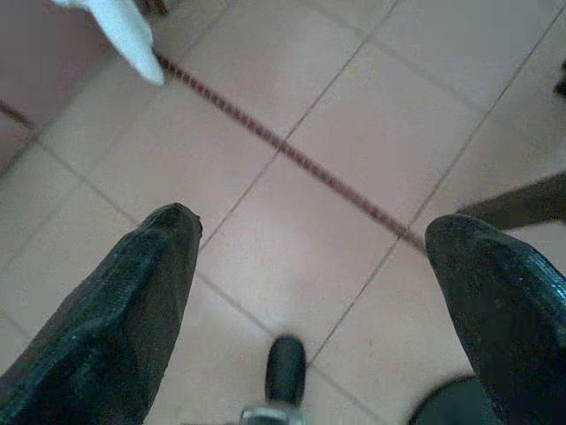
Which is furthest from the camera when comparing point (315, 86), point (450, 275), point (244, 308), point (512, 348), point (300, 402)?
point (315, 86)

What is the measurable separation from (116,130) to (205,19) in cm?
32.7

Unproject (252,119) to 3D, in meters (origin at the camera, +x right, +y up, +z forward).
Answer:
(-0.061, 0.183, 0.754)

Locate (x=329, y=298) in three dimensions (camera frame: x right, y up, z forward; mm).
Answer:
(90, -173, 664)

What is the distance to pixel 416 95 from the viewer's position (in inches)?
30.03

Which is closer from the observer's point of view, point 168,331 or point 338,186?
point 168,331

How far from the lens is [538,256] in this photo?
6.8cm

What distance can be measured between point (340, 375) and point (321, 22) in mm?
740

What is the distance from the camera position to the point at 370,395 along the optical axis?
2.065 feet

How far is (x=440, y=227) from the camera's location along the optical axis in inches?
3.71

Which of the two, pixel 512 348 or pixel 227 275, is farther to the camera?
pixel 227 275

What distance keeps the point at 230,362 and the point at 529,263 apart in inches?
26.05

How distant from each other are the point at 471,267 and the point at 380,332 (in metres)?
0.63

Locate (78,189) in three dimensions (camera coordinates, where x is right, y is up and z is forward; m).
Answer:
(-0.425, 0.036, 0.743)

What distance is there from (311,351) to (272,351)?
0.07 metres

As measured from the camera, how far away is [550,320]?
0.06 meters

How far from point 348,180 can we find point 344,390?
392 millimetres

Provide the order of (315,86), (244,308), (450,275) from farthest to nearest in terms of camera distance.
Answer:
1. (315,86)
2. (244,308)
3. (450,275)

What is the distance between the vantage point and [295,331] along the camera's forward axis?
0.65 m

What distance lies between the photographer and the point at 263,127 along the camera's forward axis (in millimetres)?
748

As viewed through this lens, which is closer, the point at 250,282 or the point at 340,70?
the point at 250,282

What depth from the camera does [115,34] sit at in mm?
604

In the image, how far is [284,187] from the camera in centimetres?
71.8
